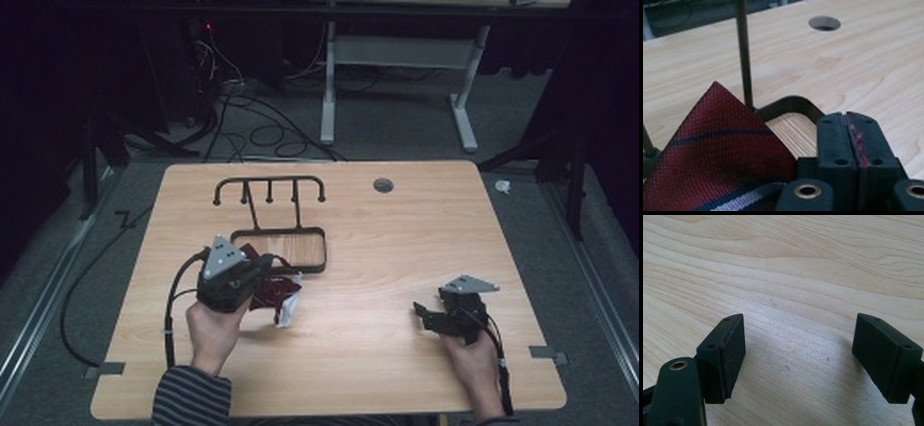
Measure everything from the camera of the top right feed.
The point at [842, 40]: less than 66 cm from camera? Yes
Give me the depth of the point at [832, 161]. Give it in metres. 0.084 m.
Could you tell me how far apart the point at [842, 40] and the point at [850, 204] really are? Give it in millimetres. I'd say 400 mm.
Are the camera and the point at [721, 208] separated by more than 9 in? No
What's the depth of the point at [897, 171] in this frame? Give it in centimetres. 8.0 cm.
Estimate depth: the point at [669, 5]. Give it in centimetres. Around 199.2 cm.
